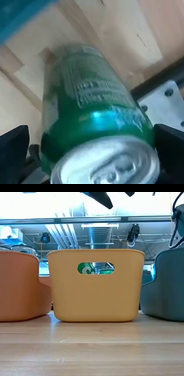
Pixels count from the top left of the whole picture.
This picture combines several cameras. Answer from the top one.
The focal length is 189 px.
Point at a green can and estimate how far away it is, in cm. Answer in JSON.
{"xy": [93, 115], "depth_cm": 8.6}
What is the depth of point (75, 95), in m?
0.102
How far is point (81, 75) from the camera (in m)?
0.118
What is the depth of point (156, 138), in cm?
10.5
